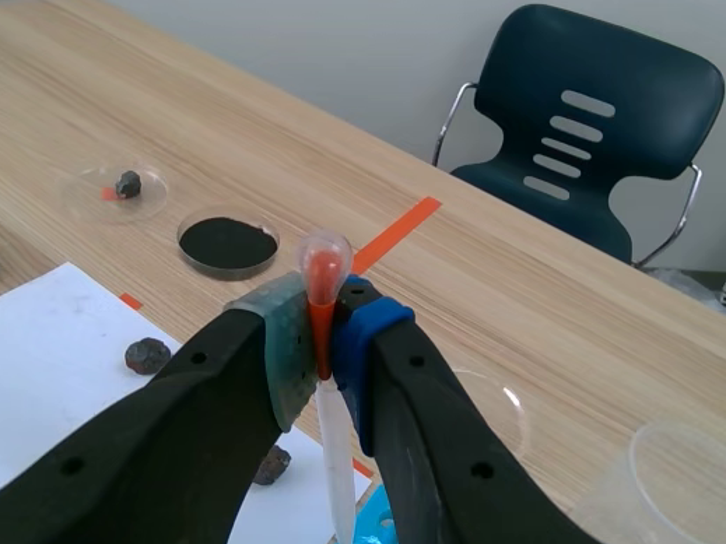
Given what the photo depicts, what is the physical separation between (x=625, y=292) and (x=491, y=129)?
0.85 meters

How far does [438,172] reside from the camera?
65.7 centimetres

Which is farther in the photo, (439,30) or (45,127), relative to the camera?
(439,30)

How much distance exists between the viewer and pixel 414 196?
0.61 meters

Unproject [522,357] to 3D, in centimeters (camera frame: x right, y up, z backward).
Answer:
(13.6, -7.3, -46.1)

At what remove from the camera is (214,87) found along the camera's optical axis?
0.71m

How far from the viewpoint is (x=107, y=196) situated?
0.52 metres

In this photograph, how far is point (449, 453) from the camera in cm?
6.7

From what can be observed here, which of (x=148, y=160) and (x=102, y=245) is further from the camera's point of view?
(x=148, y=160)

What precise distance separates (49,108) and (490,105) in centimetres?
83.5

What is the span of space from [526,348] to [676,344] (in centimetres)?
16.2

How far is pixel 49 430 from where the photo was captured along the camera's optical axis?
0.34m

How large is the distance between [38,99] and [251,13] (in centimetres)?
62.7

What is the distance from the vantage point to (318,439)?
0.37 m

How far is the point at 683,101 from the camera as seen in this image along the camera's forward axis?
39.31 inches

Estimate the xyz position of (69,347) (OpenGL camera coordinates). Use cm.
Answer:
(-20.7, -5.3, -38.7)

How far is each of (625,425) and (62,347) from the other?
0.43 metres

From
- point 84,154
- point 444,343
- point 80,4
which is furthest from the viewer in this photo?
point 80,4

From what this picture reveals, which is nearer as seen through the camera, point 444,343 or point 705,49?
point 444,343

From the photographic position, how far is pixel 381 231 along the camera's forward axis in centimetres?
55.3

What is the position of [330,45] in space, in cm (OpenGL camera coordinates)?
(-6.8, 48.3, -117.8)

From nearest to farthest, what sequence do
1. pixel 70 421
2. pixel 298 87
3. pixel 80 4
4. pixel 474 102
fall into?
pixel 70 421
pixel 80 4
pixel 474 102
pixel 298 87

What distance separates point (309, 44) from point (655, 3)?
2.457 feet
